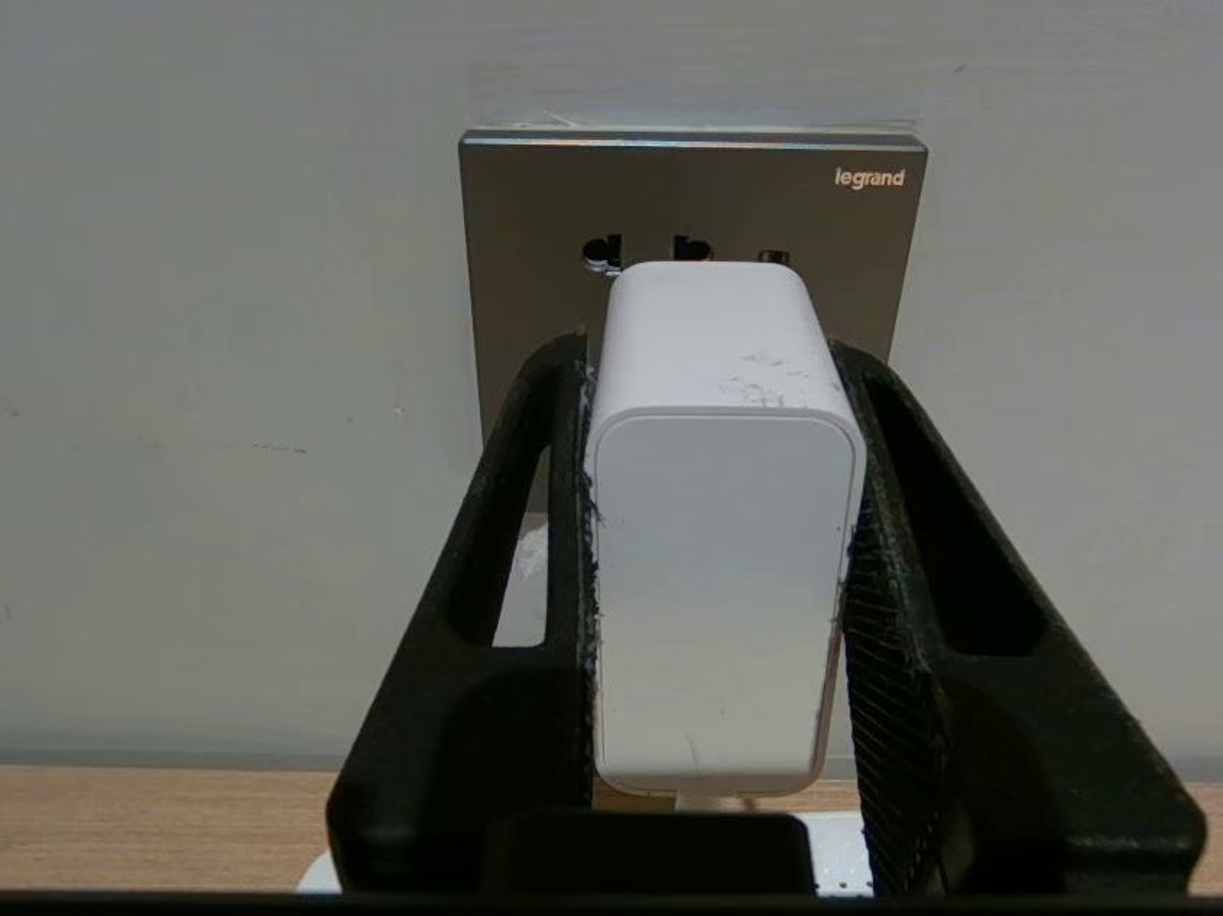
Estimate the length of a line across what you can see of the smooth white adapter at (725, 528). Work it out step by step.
Physical size ≈ 2.5 cm
Endpoints: (594, 528), (853, 528)
Apparent size = 853 − 594 = 259 px
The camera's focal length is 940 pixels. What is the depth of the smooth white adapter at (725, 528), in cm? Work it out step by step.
Depth = focal length × physical size ÷ apparent size = 940 × 2.5 ÷ 259 = 9.1 cm
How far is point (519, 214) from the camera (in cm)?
16.6
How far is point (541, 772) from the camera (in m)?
0.068
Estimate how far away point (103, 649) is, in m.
0.228
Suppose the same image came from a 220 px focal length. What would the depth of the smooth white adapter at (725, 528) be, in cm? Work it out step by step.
Depth = focal length × physical size ÷ apparent size = 220 × 2.5 ÷ 259 = 2.1 cm
